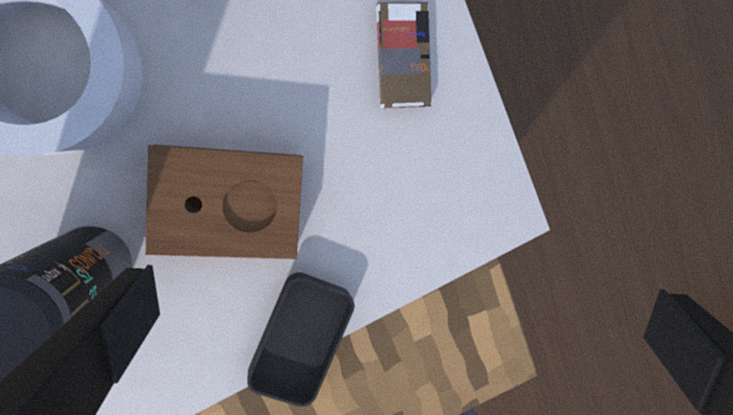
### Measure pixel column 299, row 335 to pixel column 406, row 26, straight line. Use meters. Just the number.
0.245

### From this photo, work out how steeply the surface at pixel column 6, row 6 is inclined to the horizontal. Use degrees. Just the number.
90

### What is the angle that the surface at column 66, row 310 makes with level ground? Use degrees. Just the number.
90

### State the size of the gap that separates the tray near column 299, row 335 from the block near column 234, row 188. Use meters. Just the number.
0.017

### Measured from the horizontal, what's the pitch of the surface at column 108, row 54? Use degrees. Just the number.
0

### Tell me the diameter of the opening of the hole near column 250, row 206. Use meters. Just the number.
0.036

